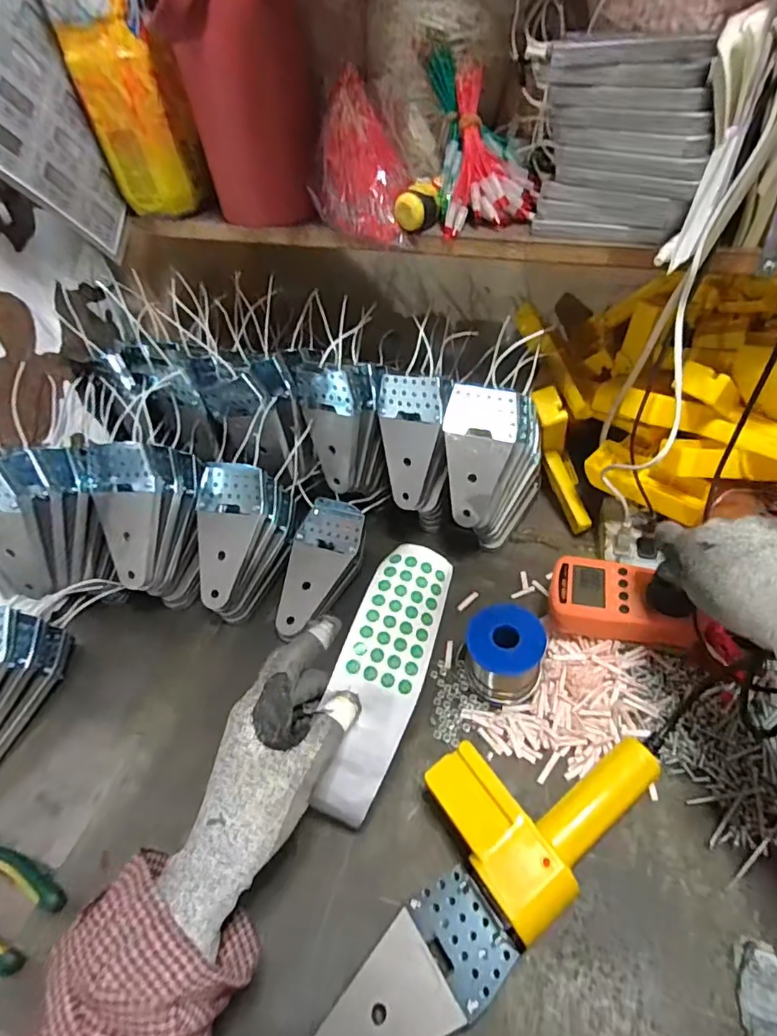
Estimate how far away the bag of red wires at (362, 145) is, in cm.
41.1
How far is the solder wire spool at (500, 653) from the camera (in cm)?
45.6
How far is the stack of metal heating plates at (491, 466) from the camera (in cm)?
53.9
